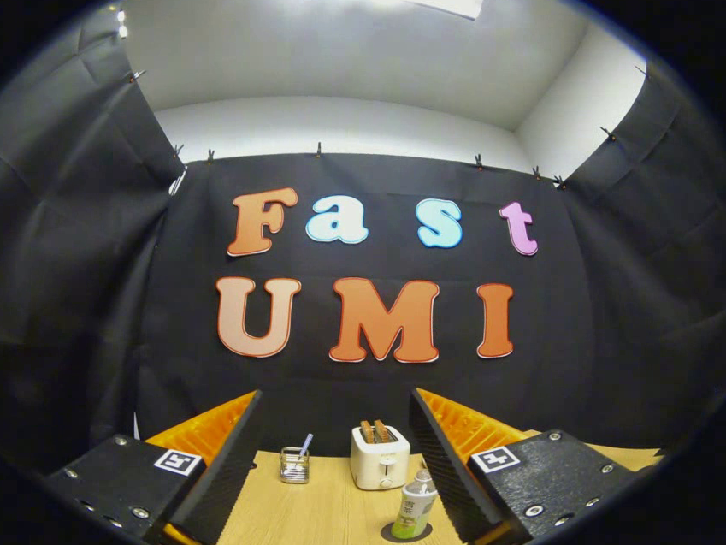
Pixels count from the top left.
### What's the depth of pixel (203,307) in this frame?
837 mm

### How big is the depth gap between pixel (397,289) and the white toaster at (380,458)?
427 mm

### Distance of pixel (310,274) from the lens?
904 mm

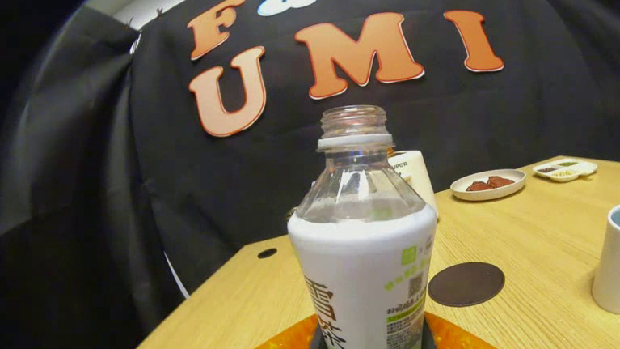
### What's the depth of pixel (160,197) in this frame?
874 mm

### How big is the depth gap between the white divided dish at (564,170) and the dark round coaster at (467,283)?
185 mm

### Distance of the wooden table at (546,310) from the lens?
122 mm

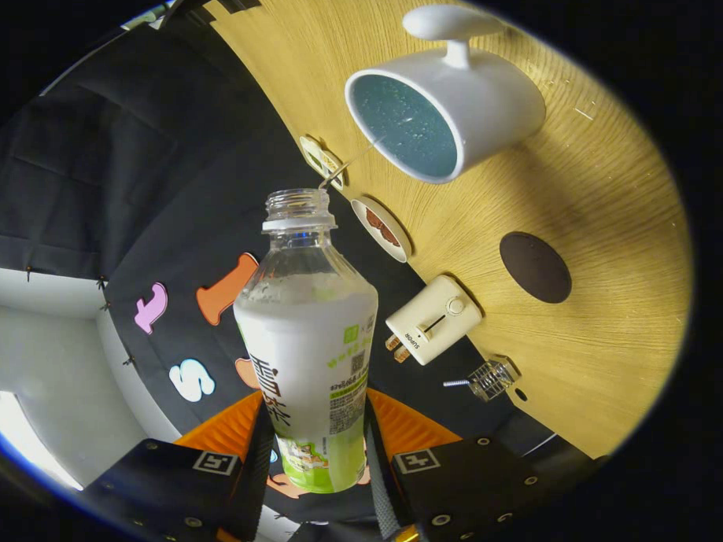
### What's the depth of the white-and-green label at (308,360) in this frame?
82 mm

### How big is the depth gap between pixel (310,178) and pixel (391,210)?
304 mm

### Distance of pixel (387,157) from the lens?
143 mm

